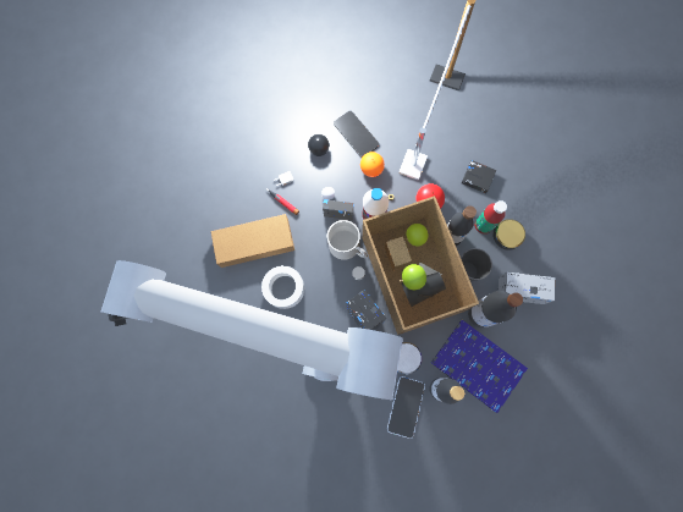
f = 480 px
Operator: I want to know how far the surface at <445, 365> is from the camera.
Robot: Roughly 1.31m
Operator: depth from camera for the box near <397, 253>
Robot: Roughly 1.32m
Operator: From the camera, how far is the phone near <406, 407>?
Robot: Roughly 1.29m
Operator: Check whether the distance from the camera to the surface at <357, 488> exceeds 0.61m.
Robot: Yes
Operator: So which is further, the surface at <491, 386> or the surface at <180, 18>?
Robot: The surface at <180, 18>
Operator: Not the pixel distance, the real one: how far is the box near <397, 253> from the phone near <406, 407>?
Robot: Roughly 0.42m
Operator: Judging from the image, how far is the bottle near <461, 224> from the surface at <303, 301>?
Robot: Roughly 0.49m
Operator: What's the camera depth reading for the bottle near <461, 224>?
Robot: Roughly 1.24m
